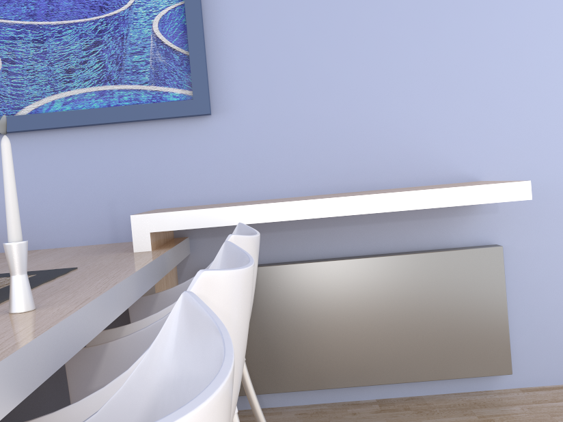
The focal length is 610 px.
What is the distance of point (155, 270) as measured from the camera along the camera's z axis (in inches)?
67.0

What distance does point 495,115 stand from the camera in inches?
95.4

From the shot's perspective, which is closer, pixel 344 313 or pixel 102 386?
pixel 102 386

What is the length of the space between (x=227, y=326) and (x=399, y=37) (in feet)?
5.89

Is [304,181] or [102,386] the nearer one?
[102,386]

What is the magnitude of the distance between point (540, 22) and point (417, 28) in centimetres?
48

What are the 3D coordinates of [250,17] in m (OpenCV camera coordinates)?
(-0.12, -0.77, 2.39)

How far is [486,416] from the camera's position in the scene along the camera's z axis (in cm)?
222

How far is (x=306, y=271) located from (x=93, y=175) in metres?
0.93

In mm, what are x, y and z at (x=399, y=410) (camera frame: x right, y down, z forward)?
(448, 759, 2342)

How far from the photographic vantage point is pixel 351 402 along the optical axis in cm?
245

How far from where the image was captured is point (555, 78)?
2421mm

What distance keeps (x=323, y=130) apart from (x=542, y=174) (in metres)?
0.88

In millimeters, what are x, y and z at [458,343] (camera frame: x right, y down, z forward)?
(685, 514, 2382)

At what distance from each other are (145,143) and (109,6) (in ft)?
1.79

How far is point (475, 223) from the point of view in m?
2.44

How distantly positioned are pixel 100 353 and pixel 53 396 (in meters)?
1.36

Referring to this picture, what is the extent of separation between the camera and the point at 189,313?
0.66 metres

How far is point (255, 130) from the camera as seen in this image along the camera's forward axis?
2.41m

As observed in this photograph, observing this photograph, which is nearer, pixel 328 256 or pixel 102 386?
pixel 102 386

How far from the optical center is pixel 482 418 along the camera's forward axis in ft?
7.25
